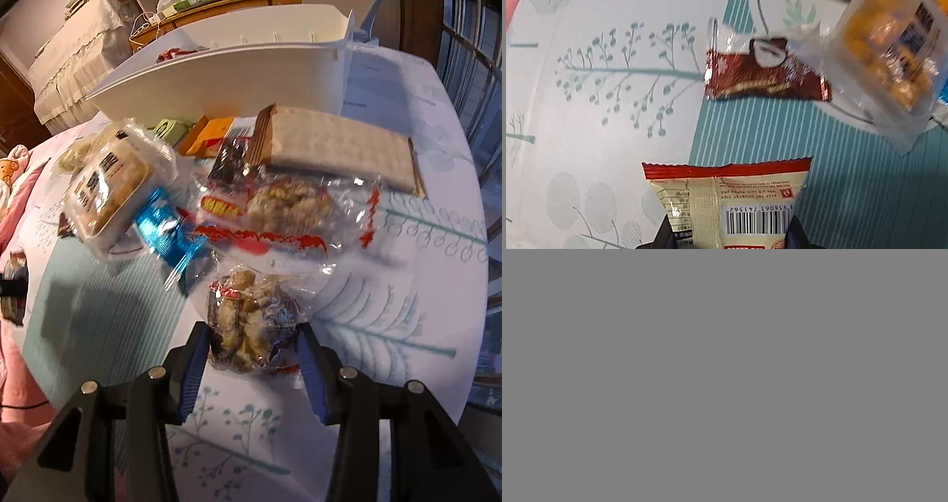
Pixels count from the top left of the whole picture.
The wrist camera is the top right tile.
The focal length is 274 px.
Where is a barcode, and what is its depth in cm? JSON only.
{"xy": [758, 221], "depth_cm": 10.0}
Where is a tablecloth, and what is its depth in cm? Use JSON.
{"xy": [839, 164], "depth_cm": 17.0}
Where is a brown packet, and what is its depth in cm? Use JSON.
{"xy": [764, 74], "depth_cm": 17.2}
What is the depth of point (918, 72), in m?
0.128
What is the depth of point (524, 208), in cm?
17.8
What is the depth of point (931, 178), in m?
0.166
